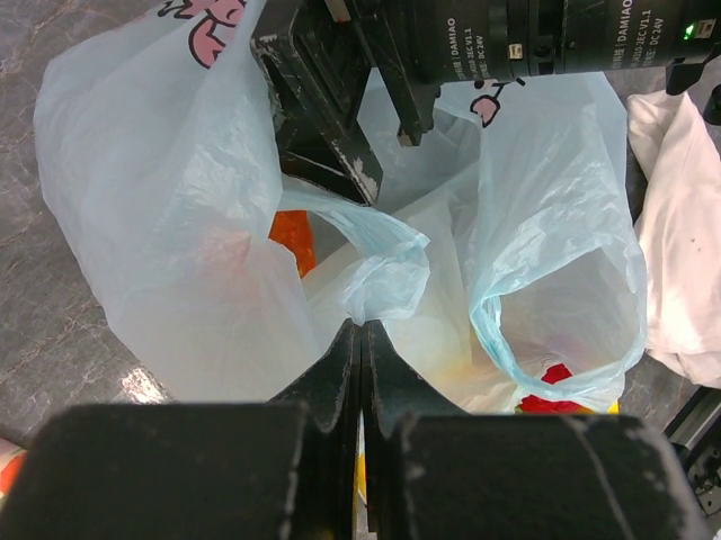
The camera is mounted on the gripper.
Measured from the camera, the spot at column 234, row 435 is 3.2 cm away.
From where the picture was taken, the spot at column 525, row 127 is about 22.9 cm away.
The spot at column 633, row 143 has a depth from the camera of 45.6 cm.
As far as I can tell, the spot at column 105, row 374 is 28.7 cm from the camera.
Measured from the camera, the farther of the spot at column 353, row 128 and the spot at column 481, row 105 is the spot at column 481, row 105.
